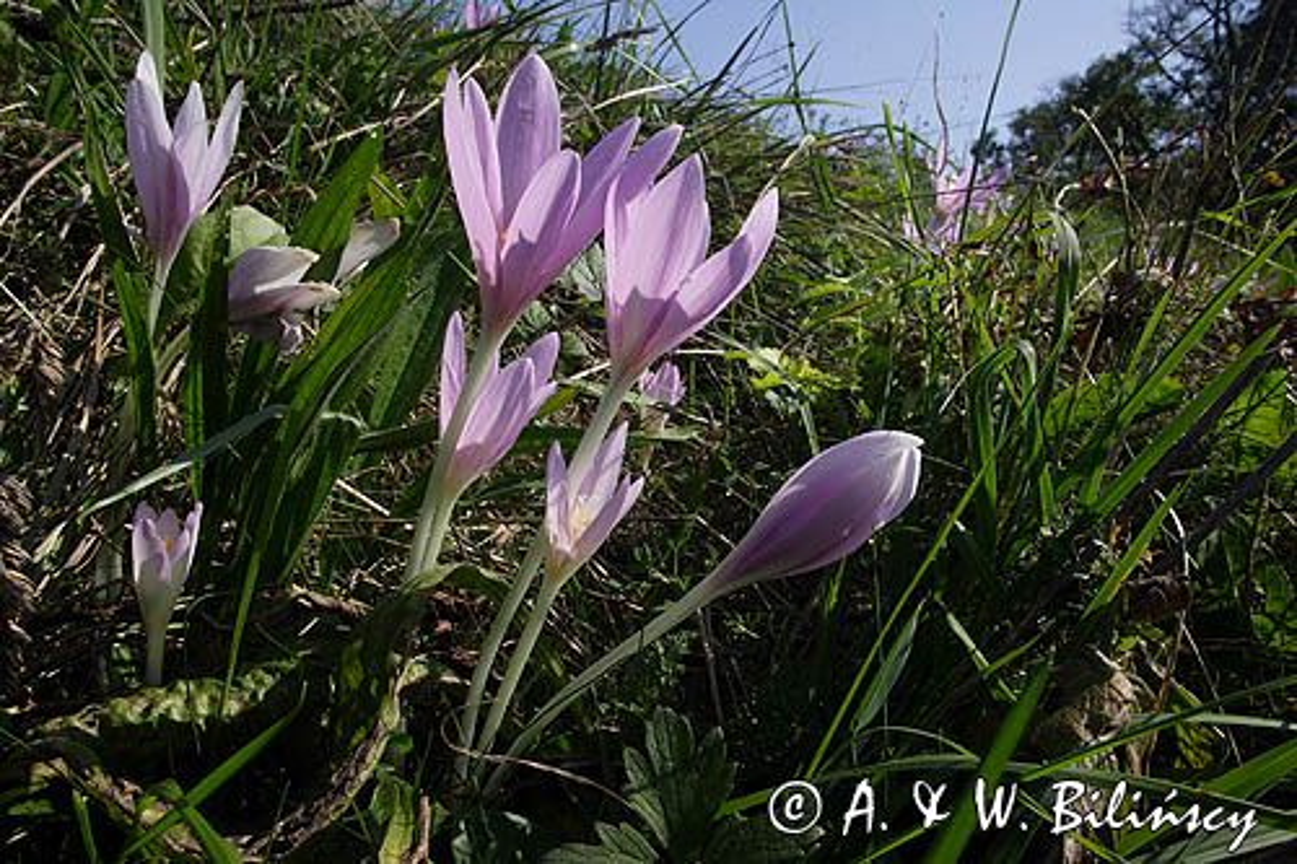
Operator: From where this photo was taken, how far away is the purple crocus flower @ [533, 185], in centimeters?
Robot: 37.7 cm
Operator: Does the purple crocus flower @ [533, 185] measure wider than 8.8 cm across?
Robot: no
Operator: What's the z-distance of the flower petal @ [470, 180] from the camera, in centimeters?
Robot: 37.8 cm
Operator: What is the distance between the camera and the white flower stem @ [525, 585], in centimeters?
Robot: 39.3 cm
